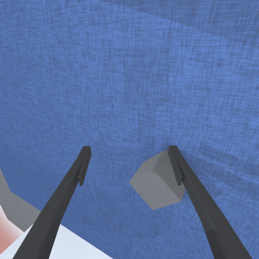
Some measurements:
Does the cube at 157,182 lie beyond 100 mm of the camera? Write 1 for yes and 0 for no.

1

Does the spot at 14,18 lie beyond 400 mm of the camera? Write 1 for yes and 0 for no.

0

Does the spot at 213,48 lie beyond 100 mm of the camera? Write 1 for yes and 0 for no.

1

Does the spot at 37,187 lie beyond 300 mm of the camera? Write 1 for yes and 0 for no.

1

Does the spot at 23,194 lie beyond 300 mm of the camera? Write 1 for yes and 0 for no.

1

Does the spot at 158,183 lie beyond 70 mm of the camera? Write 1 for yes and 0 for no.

1

